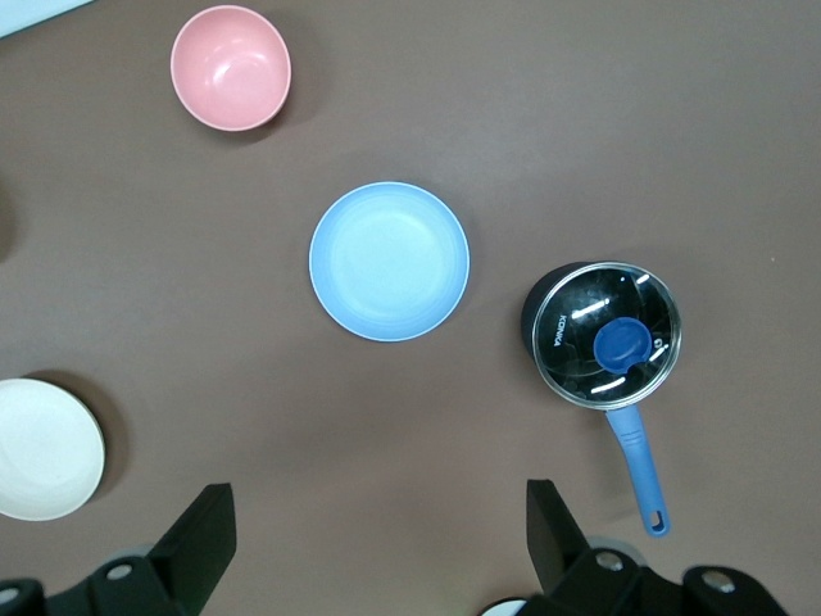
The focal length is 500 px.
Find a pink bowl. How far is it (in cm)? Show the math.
Pixel: (228, 54)
Opposite edges: (171, 68), (290, 68)
Apparent size = 290 - 171 = 119 px
Actual size ~ 13.4 cm
Depth = focal length * actual size / apparent size = 500 * 13.4 / 119 = 56.3 cm
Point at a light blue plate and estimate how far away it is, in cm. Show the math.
Pixel: (389, 259)
Opposite edges: (309, 261), (468, 261)
Apparent size = 468 - 309 = 159 px
Actual size ~ 19.9 cm
Depth = focal length * actual size / apparent size = 500 * 19.9 / 159 = 62.6 cm
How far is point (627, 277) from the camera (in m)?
0.560
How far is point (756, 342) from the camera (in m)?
0.649
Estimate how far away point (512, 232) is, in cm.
63.5
